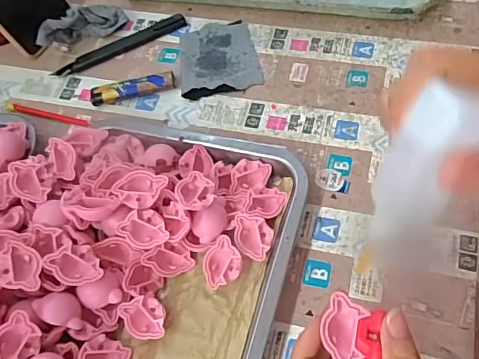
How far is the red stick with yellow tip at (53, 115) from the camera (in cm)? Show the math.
Edge pixels: (6, 106), (89, 124)
Physical size ~ 8.3 cm
Size in pixels = sqrt((89 - 6)**2 + (124 - 106)**2) = 85 px
Focal length ~ 460 px
Depth = focal length * physical size / size in pixels = 460 * 8.3 / 85 = 44.9 cm
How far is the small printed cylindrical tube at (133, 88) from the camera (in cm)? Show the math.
Edge pixels: (90, 98), (175, 78)
Physical size ~ 8.5 cm
Size in pixels = sqrt((175 - 90)**2 + (98 - 78)**2) = 87 px
Depth = focal length * physical size / size in pixels = 460 * 8.5 / 87 = 44.9 cm
